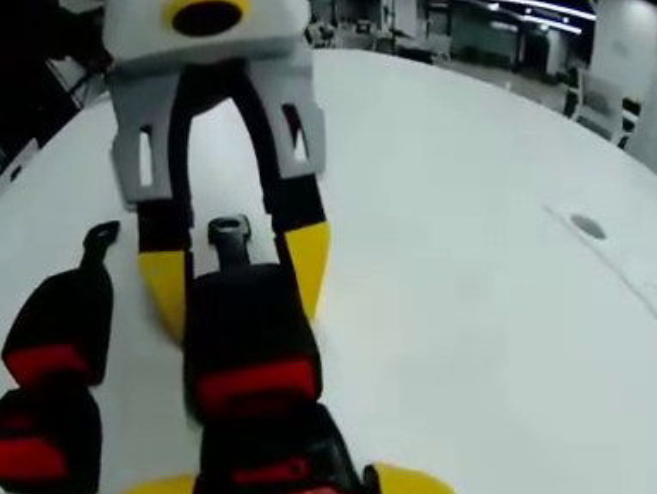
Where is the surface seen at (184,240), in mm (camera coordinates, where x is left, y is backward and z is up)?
(61, -148, 4)

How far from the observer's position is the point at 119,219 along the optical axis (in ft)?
0.846

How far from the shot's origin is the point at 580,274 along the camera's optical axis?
227 millimetres

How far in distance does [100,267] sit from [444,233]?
22.3cm

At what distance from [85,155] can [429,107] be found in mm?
534

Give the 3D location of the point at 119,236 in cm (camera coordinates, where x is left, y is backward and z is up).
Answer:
(15.1, -23.6, 1.3)

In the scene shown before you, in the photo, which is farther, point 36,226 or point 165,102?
point 36,226

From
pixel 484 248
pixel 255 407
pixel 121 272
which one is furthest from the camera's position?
pixel 484 248

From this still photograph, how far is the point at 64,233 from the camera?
245 millimetres

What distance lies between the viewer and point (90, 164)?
1.233ft

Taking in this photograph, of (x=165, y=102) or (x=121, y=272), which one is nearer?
(x=165, y=102)

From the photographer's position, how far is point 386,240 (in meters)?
0.238

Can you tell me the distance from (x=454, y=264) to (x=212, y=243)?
15.4cm

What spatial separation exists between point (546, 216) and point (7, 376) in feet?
1.378

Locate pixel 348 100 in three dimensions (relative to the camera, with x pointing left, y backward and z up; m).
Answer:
(-0.039, -0.577, 0.246)

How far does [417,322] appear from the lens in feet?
0.589

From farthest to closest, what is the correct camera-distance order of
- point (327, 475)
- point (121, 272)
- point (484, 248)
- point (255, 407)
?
point (484, 248) > point (121, 272) > point (255, 407) > point (327, 475)

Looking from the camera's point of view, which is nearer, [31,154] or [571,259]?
[571,259]

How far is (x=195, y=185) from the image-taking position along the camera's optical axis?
30.3cm

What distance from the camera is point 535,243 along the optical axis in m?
0.252

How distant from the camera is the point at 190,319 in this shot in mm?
143

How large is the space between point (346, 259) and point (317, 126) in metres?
0.088
